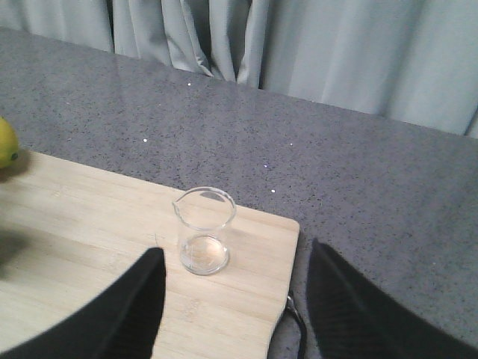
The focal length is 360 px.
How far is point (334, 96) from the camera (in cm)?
61.8
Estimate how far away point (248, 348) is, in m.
0.267
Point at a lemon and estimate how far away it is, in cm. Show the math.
Pixel: (9, 141)
Edge pixels: (9, 123), (9, 164)
Apparent size = 164 - 123 = 41 px
Physical size: about 4.1 cm
Distance = focal length * physical size / apparent size = 360 * 4.1 / 41 = 36.0 cm
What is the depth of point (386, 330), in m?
0.069
